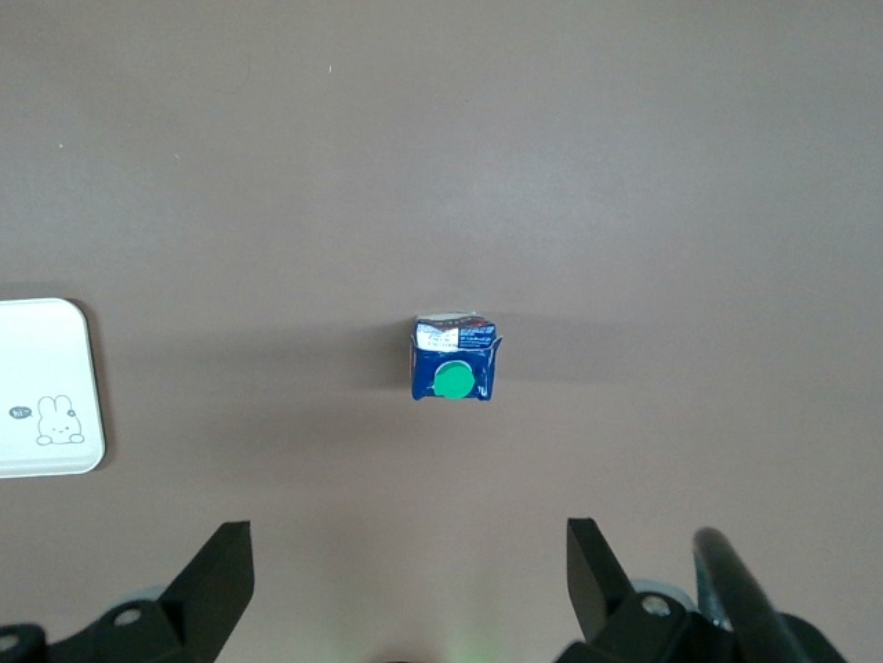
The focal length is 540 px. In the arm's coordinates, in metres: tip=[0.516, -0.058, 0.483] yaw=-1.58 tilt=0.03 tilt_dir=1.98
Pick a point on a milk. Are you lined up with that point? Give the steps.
Milk: at (454, 358)
Where the gripper would land: (438, 361)
Gap right in the image ≈ 0.013 m
Gap up in the image ≈ 0.002 m
Image right, in the arm's axes = (cos(yaw), sin(yaw)) = (cos(-1.58), sin(-1.58)) = (-0.009, -1.000)
Image up, in the arm's axes = (-sin(yaw), cos(yaw)) = (1.000, -0.009)
Move = gap right · image right + gap up · image up = 0.013 · (-0.009, -1.000) + 0.002 · (1.000, -0.009) = (0.002, -0.013) m
Target = tip + move = (0.516, -0.058) + (0.002, -0.013) = (0.518, -0.071) m
Distance to move = √(0.002² + (-0.013)²) = 0.013 m
Lined up (within 0.02 m)? 0.013 < 0.02, so yes
